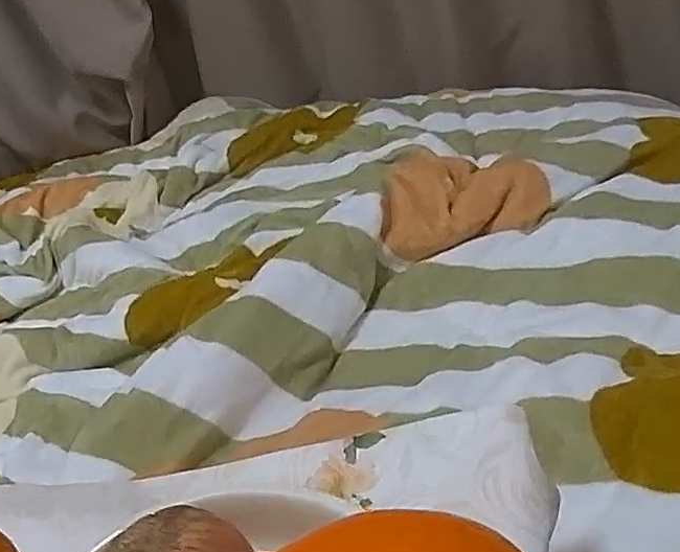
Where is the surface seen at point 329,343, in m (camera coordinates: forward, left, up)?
(0.650, 0.011, -0.068)

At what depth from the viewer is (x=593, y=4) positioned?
3.675 ft

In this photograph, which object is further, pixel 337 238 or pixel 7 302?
pixel 7 302

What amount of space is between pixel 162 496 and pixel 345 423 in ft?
0.722

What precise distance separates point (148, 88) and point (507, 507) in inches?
49.29

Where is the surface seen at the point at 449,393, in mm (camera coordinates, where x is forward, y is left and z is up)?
(513, -89, -95)

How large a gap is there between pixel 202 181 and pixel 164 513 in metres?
0.900

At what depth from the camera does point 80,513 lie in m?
0.320

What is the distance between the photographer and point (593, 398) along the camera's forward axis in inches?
17.27

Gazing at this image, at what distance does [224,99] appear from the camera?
1318 millimetres

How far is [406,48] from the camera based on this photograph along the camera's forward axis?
126.3 cm

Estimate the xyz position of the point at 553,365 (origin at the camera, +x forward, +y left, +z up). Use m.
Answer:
(0.498, -0.173, -0.068)

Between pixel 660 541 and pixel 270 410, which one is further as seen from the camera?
pixel 270 410

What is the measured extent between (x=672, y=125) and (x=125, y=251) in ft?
2.669

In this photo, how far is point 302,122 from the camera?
46.02 inches

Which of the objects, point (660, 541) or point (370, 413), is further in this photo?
point (370, 413)

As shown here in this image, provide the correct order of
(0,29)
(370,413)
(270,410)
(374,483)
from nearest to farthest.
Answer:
1. (374,483)
2. (370,413)
3. (270,410)
4. (0,29)

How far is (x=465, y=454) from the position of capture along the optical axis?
27.2cm

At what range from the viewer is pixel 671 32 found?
1.098 m

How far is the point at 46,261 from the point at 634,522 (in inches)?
36.14

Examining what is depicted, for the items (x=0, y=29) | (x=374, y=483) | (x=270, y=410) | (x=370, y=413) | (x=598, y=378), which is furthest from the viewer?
(x=0, y=29)

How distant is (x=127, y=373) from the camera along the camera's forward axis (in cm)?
72.7

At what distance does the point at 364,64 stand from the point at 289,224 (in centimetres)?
59.9
